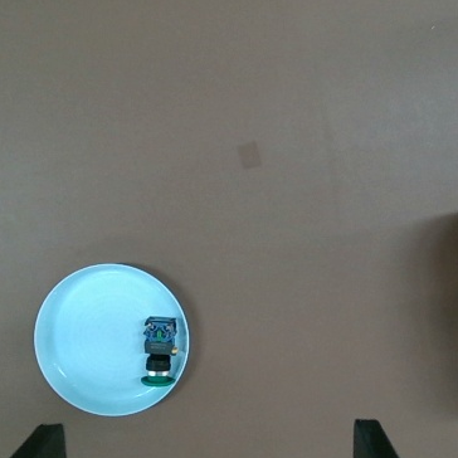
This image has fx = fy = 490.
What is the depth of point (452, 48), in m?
0.577
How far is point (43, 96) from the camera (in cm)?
58.1
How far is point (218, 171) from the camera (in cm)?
58.6
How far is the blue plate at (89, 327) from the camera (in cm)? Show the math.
Actual size ≈ 18.2 cm
Opposite edges: (111, 264), (111, 415)
Size in pixels = 415 − 264 = 151 px
Depth = focal length × actual size / size in pixels = 490 × 18.2 / 151 = 59.1 cm
